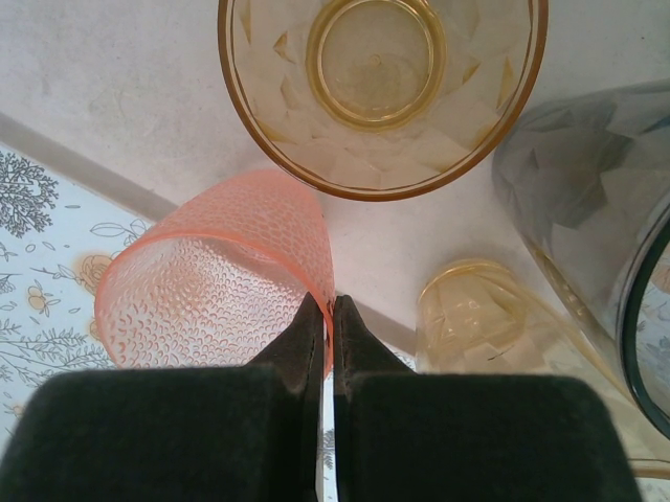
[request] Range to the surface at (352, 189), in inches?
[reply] 4.7
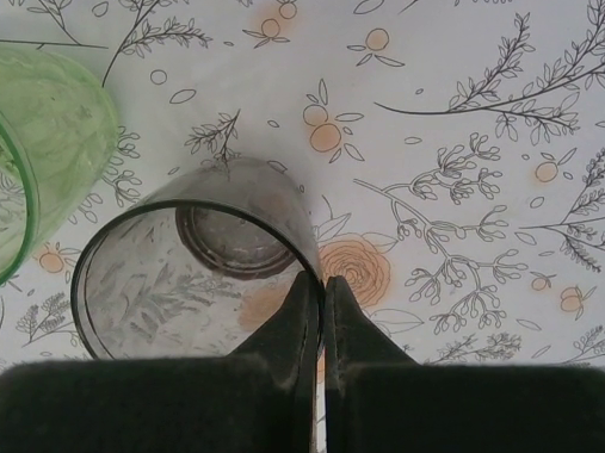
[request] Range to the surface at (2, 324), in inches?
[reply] 9.4
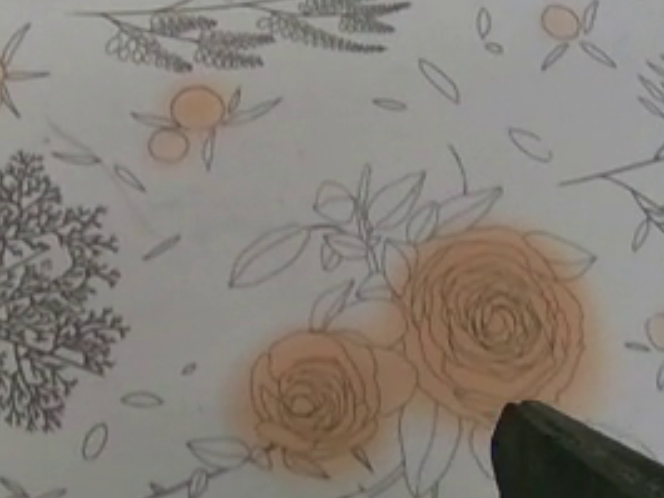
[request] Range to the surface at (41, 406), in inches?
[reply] 7.3
